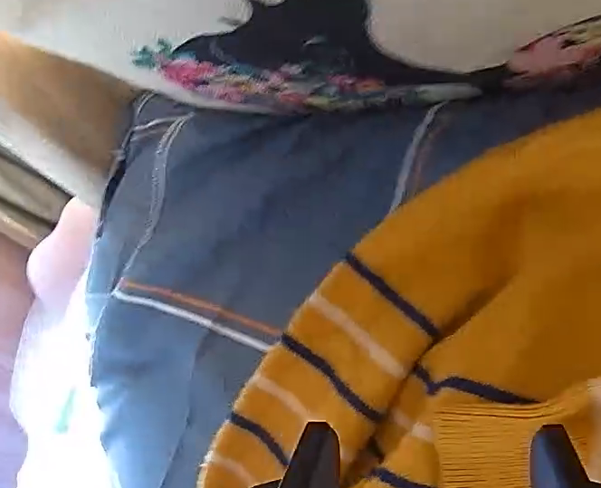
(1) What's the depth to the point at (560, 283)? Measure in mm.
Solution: 192 millimeters
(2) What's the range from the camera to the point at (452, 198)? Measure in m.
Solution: 0.222 meters
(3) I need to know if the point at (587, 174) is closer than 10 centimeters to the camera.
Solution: no
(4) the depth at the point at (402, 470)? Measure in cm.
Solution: 20.3 centimeters
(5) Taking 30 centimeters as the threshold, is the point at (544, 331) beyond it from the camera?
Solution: no
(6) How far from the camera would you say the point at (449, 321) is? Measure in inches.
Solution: 8.5 inches
